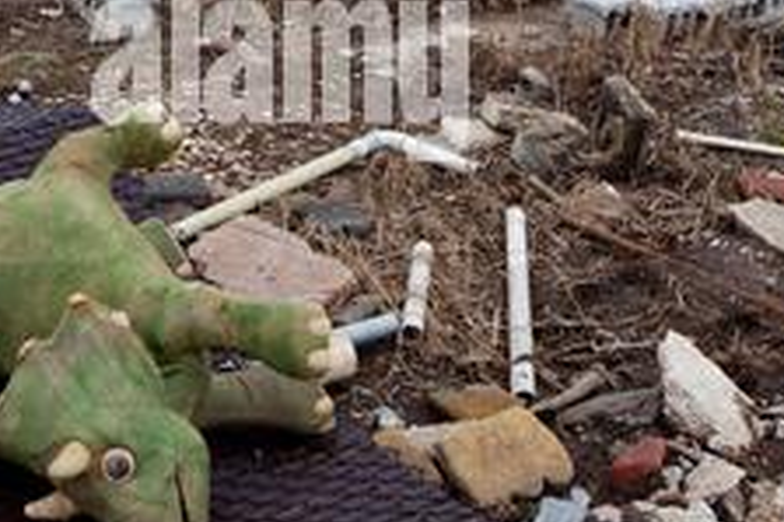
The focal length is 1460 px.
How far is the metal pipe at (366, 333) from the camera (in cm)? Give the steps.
Edges: (342, 334), (401, 318)
Actual span ≈ 17.1 cm
Span in the image = √((401 - 342)² + (334 - 318)²) = 61 px
Depth = focal length · actual span / span in the image = 1460 · 17.1 / 61 = 409.3 cm
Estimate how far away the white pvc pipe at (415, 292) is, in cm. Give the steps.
Edges: (424, 240), (410, 333)
Actual span ≈ 27.6 cm
Span in the image = √((424 - 410)² + (333 - 240)²) = 94 px
Depth = focal length · actual span / span in the image = 1460 · 27.6 / 94 = 428.7 cm
